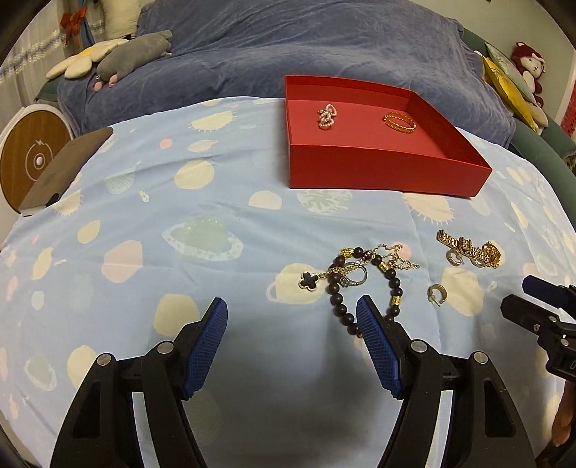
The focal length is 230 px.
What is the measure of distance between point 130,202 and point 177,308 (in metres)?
0.139

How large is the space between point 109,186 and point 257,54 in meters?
0.764

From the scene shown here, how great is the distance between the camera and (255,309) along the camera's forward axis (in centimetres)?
14.5

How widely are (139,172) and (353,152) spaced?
0.773 ft

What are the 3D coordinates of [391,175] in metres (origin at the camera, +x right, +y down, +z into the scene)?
(0.099, -0.057, 0.201)

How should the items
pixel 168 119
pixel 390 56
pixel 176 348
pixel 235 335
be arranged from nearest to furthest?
pixel 176 348 → pixel 235 335 → pixel 168 119 → pixel 390 56

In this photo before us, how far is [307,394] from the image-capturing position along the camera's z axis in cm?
11.2

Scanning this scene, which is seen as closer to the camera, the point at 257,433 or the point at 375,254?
the point at 257,433

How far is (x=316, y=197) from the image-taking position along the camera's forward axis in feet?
0.684

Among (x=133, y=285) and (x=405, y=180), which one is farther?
(x=405, y=180)

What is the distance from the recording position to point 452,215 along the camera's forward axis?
0.205 meters

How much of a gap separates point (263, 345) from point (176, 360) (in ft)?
0.236

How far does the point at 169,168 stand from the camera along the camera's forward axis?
9.08 inches

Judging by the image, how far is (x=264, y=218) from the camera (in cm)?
19.2

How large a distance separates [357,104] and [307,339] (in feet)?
1.262

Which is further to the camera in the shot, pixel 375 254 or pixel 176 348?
pixel 375 254

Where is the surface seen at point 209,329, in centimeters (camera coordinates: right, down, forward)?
(-3.5, 4.2, 9.1)

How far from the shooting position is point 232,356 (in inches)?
4.93

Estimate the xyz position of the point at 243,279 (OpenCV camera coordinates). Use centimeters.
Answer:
(-3.1, 3.2, 15.8)

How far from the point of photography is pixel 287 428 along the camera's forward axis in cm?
9.9

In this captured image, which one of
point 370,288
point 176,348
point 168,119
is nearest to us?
point 176,348

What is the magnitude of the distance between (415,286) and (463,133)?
0.431 m

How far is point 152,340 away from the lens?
0.410 feet
